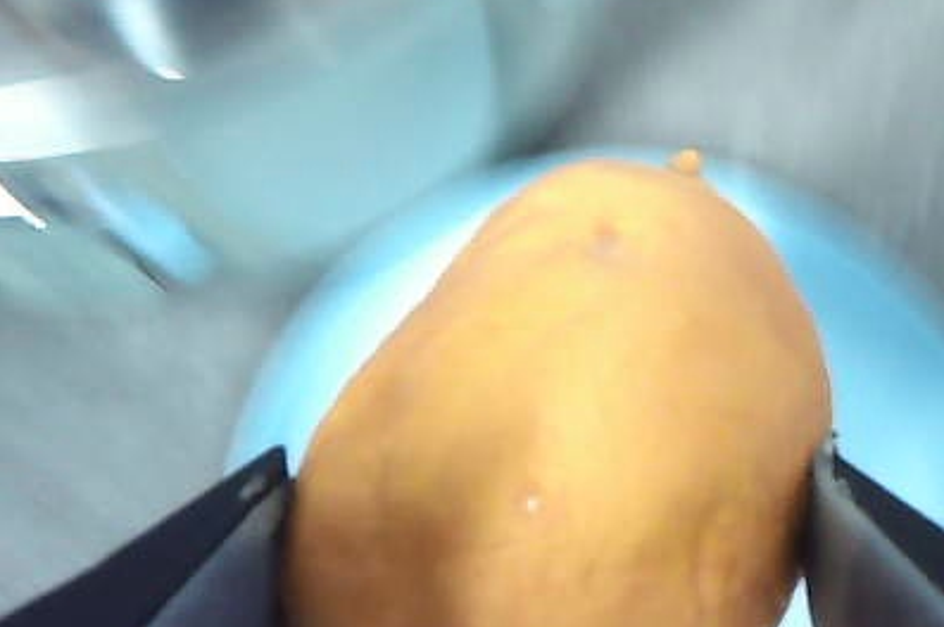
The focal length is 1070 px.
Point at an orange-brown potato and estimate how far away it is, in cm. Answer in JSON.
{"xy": [545, 521], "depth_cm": 9.9}
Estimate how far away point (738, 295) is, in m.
0.124
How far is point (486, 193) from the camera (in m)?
0.278
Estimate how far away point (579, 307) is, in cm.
11.3
